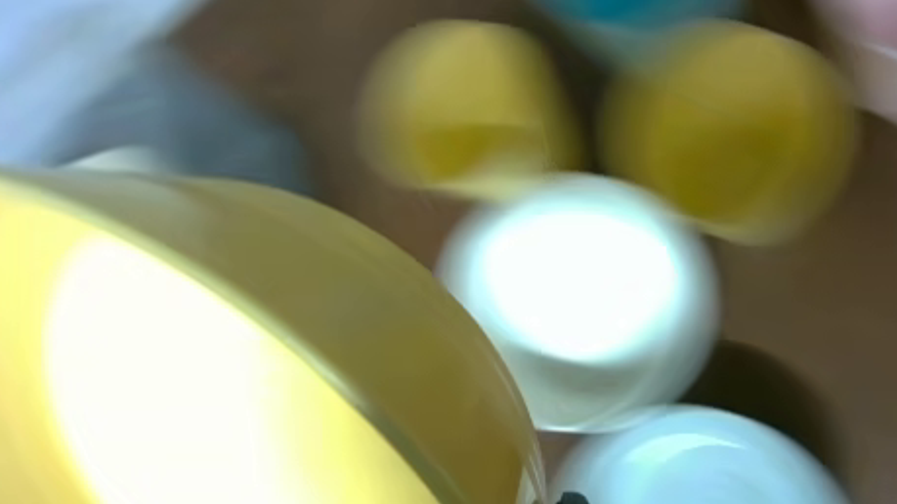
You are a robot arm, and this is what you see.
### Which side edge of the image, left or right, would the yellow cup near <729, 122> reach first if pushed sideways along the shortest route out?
right

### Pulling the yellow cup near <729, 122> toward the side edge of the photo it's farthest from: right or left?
left

